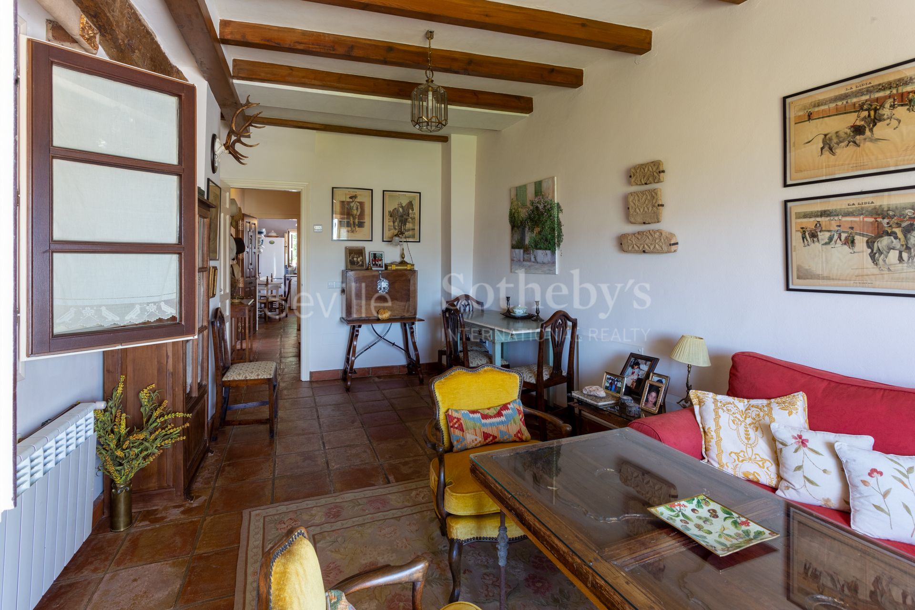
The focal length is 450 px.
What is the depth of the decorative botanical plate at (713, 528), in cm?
133.7
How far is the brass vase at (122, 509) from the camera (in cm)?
240.4
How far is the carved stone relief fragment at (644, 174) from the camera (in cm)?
316.2
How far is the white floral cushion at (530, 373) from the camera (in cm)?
387.7
